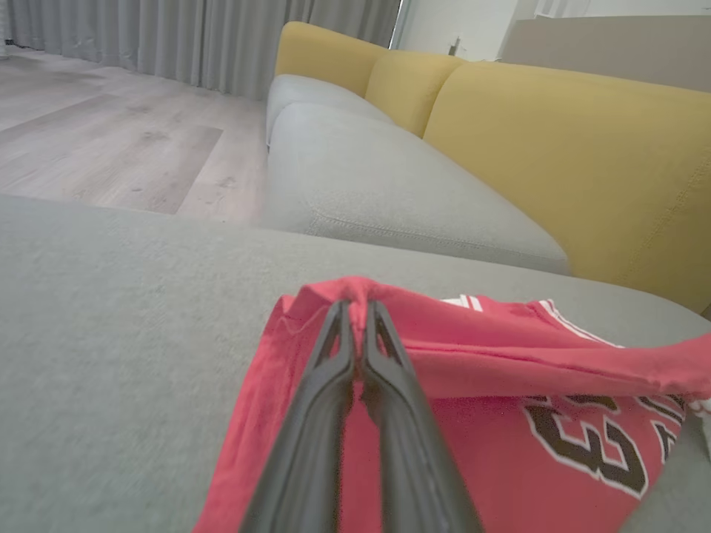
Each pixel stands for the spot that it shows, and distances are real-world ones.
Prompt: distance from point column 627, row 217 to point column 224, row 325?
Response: ~29.0 inches

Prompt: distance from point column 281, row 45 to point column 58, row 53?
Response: ~75.7 inches

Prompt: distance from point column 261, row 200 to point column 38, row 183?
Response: ~26.5 inches

